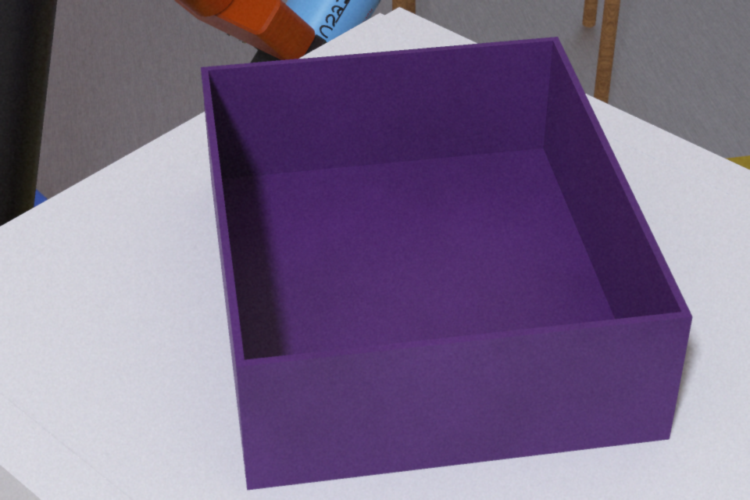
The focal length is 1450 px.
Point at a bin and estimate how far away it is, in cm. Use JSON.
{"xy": [429, 251], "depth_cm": 50.8}
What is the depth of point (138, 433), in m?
0.446
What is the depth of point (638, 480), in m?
0.431
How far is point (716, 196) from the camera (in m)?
0.537
